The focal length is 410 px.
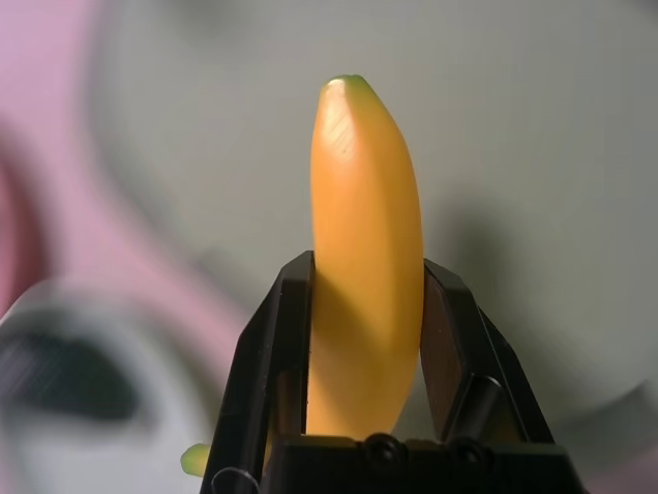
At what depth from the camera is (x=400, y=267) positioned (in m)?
0.111

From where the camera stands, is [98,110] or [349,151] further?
[98,110]

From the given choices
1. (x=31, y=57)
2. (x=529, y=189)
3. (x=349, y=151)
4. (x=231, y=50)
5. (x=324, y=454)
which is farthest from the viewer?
(x=31, y=57)

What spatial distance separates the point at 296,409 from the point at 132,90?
21.8 centimetres

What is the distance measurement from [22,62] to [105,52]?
8.1 cm

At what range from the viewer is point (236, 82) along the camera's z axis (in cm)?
19.8

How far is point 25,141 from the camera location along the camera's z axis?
0.278m

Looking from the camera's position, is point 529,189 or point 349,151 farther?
point 529,189

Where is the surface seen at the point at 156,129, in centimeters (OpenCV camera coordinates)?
(-9.5, -6.5, 22.4)

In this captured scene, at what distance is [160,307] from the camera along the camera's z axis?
235mm

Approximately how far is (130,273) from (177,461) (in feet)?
0.372

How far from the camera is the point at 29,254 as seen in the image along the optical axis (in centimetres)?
26.9

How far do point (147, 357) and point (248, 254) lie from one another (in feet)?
0.319

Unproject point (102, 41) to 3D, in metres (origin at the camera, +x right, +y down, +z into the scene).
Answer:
(-0.133, -0.120, 0.238)

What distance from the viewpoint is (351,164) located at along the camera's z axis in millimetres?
106

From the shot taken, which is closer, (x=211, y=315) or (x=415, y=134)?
(x=415, y=134)

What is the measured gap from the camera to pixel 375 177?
0.106 meters

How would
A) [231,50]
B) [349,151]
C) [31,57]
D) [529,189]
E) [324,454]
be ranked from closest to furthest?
1. [324,454]
2. [349,151]
3. [529,189]
4. [231,50]
5. [31,57]

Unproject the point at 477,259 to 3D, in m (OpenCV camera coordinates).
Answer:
(0.059, 0.005, 0.161)

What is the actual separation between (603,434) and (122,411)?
0.251 meters

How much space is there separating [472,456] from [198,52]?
216mm

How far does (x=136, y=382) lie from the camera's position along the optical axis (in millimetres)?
243

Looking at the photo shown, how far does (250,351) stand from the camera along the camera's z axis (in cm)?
9.0
